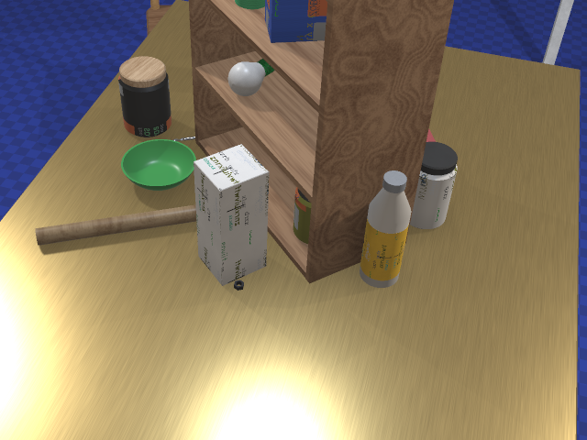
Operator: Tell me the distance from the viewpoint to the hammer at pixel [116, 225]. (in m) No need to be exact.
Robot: 1.17
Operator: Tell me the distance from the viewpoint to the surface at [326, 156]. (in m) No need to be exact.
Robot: 0.99
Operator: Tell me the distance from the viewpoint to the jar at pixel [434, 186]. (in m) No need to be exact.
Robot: 1.16
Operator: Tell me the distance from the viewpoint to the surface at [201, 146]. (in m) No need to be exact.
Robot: 1.34
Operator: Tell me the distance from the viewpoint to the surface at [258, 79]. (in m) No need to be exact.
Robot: 1.17
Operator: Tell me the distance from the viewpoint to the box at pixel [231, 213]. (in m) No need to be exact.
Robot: 1.04
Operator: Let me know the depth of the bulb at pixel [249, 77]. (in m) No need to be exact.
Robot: 1.16
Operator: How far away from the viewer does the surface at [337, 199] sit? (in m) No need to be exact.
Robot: 1.05
